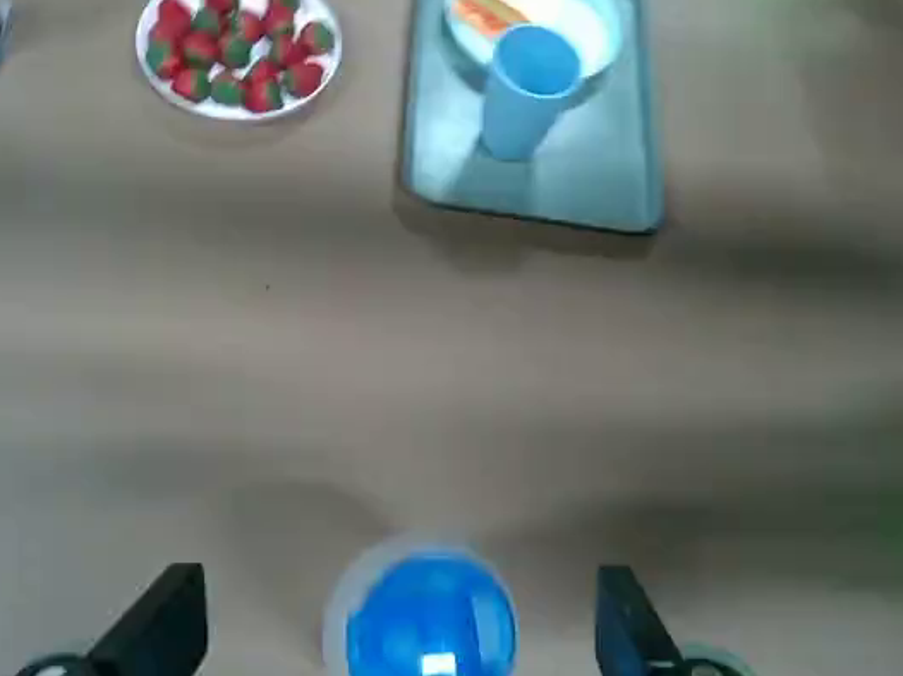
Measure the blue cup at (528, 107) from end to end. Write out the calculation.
Real size ≈ 11.2 cm
Edge pixels: (518, 159), (544, 27)
Apparent size = √((544 - 518)² + (159 - 27)²) = 135 px
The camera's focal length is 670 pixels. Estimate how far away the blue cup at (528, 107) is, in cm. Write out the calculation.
Distance = focal length × real size / apparent size = 670 × 11.2 / 135 = 55.6 cm
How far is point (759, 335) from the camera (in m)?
0.622
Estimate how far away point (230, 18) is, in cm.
62.6
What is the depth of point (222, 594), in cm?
47.3
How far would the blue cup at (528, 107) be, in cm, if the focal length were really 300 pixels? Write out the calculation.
Distance = focal length × real size / apparent size = 300 × 11.2 / 135 = 24.9 cm
